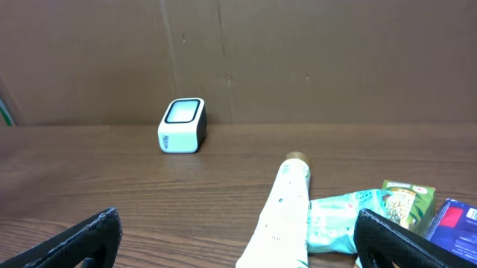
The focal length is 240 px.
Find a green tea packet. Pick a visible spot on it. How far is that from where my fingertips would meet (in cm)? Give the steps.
Where the fingertips would meet: at (235, 221), depth: about 9.5 cm
Green tea packet: at (411, 201), depth: about 26.3 cm
Forward = object depth - fingertip depth = 26.3 - 9.5 = 16.8 cm
Right of the fingertips: about 19.3 cm
Down from the fingertips: about 4.1 cm
Total distance = sqrt(forward^2 + right^2 + down^2) = sqrt(16.8^2 + 19.3^2 + 4.1^2) = 25.9 cm
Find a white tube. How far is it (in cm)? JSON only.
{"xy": [276, 249], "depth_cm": 25.6}
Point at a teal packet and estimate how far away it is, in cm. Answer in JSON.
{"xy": [333, 211], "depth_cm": 29.4}
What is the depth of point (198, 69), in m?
0.621
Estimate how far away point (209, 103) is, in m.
0.657
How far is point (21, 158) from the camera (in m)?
0.600
